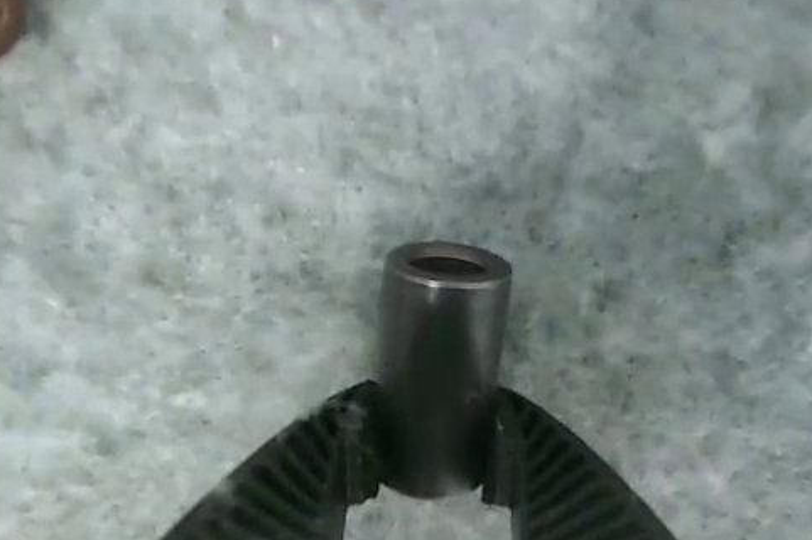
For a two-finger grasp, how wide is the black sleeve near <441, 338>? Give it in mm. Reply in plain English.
Around 18mm across.
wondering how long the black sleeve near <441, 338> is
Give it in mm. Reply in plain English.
Maybe 39mm.
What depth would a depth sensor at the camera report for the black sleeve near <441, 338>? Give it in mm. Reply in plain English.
106mm, roughly.
